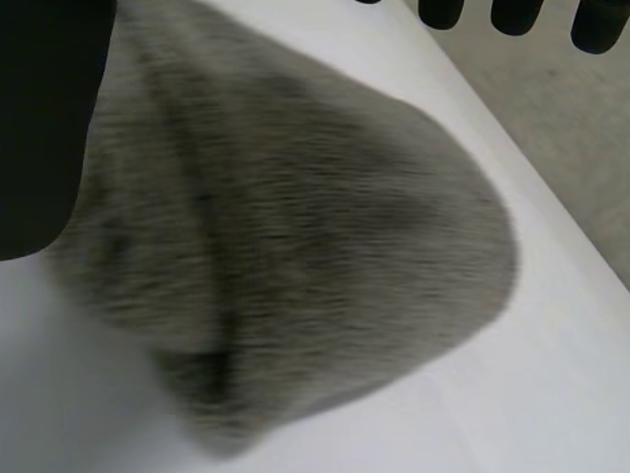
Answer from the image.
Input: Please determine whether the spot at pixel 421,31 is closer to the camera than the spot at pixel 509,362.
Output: nope
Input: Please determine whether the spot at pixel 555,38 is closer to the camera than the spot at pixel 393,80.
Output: nope
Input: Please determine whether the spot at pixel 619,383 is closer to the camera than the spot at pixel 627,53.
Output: yep
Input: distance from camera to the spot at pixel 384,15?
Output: The estimated depth of the spot at pixel 384,15 from the camera is 0.696 meters.
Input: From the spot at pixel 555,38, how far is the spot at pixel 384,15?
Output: The straight-line distance between the spot at pixel 555,38 and the spot at pixel 384,15 is 0.257 meters.
